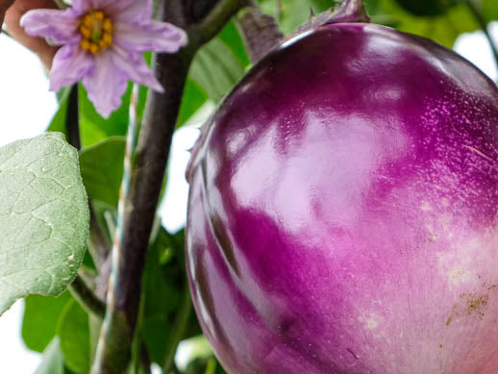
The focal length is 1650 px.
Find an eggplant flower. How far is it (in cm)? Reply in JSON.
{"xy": [104, 37], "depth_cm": 50.2}
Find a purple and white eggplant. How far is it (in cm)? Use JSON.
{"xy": [374, 241], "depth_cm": 43.8}
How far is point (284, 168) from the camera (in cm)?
45.1
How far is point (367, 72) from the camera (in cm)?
46.2
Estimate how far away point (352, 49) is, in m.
0.471
